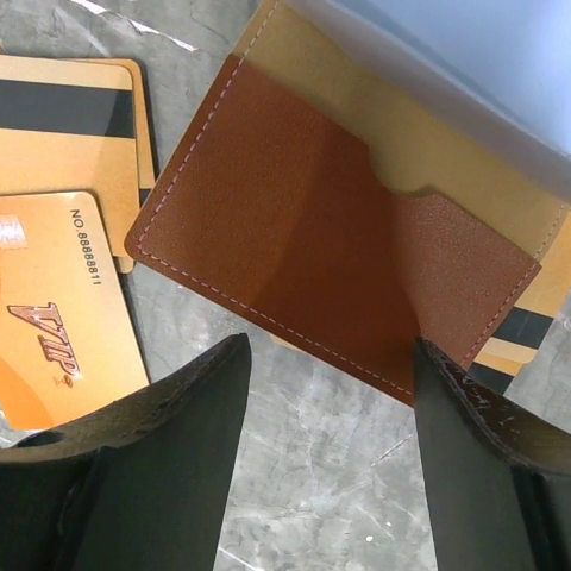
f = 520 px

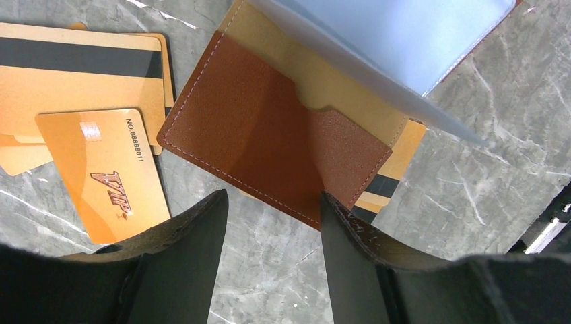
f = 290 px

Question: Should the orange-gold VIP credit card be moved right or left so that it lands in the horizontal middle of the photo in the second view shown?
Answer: right

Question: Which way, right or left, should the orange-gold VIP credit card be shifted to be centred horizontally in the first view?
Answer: right

